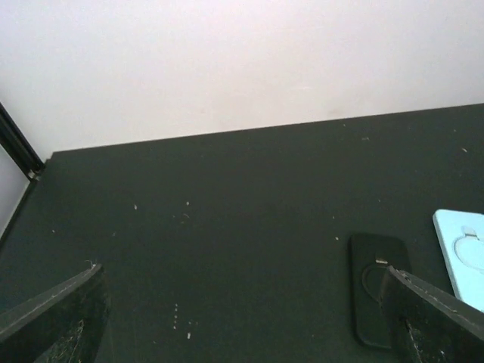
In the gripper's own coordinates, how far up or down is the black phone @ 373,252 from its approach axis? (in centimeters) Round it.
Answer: The up/down offset of the black phone @ 373,252 from the tool axis, in the end effector's frame, is 18 cm down.
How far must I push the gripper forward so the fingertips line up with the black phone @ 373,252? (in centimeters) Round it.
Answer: Approximately 25 cm.
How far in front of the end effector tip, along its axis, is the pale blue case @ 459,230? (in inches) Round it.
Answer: 11 in from the fingertips.
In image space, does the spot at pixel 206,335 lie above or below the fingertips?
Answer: The spot at pixel 206,335 appears below the fingertips in the picture.
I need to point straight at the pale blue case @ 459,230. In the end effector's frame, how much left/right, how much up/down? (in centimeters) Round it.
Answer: It's 30 cm right and 17 cm down in the gripper's frame.
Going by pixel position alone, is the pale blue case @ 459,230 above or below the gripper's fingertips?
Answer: In the photo, the pale blue case @ 459,230 is above the gripper's fingertips.
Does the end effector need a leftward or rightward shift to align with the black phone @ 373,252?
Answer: I'm going with right.
